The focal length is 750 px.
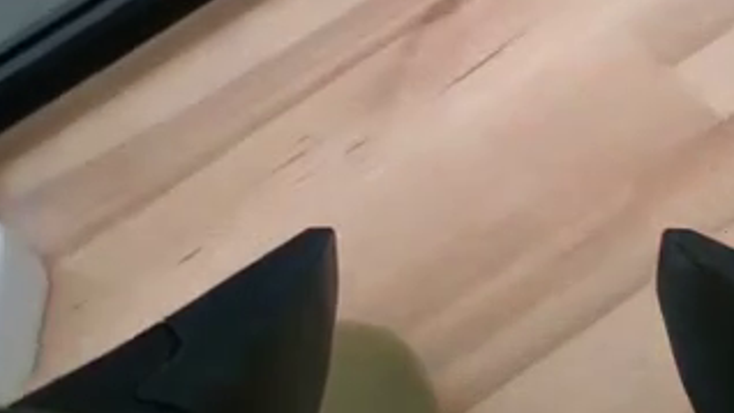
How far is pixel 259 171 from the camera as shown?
0.791 feet

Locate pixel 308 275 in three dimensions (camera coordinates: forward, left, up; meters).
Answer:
(0.089, 0.007, -0.008)

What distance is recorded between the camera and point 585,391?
0.597 ft

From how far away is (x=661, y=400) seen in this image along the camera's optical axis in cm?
17.5

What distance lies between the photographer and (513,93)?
22.3 cm

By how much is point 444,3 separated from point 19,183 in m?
0.160

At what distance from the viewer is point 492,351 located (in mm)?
193

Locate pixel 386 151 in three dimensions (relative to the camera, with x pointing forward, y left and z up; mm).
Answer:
(230, -7, 17)

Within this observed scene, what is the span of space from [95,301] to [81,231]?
2.7 cm

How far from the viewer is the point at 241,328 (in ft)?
0.246

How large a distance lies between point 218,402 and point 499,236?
5.85 inches

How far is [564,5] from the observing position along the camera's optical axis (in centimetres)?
23.1

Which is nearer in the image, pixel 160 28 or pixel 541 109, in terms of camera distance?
pixel 541 109

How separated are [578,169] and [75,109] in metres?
0.182

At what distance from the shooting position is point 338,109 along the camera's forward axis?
24.2 cm

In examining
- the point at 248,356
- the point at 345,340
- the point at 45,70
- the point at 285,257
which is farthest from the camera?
the point at 45,70

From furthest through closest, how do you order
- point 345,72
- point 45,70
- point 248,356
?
point 45,70, point 345,72, point 248,356

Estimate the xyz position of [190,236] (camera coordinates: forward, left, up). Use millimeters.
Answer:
(239, 54, -9)

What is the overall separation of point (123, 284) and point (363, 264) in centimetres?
7.7

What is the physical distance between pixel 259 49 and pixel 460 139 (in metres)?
0.086

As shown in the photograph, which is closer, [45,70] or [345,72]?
[345,72]

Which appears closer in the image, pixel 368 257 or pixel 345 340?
pixel 345 340

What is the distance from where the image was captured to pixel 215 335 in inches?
2.91
